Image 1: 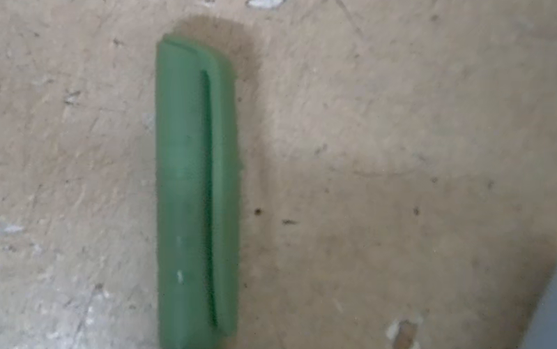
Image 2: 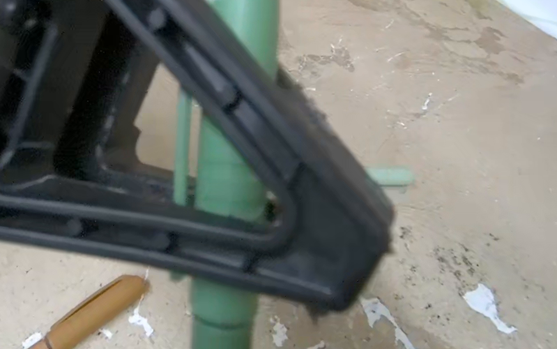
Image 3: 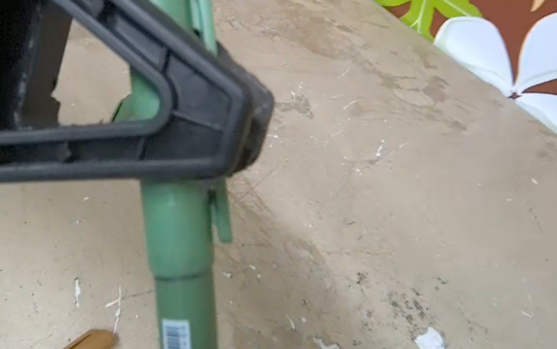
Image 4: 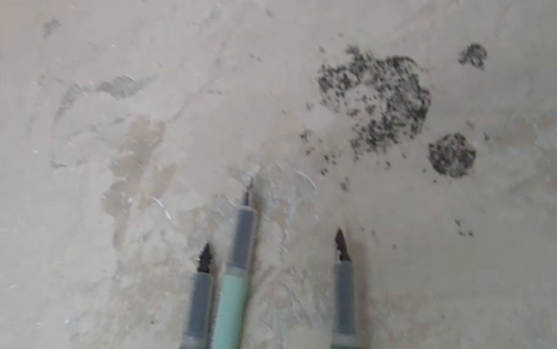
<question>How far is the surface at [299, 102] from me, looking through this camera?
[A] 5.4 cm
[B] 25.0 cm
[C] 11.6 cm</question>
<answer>B</answer>
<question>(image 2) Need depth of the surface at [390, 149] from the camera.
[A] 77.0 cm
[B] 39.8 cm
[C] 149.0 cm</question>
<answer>B</answer>
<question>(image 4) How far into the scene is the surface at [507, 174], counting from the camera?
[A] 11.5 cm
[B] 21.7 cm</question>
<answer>B</answer>
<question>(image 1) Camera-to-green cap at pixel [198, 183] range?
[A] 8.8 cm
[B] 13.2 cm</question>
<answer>A</answer>
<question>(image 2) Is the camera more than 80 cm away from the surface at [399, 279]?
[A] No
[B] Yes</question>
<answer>A</answer>
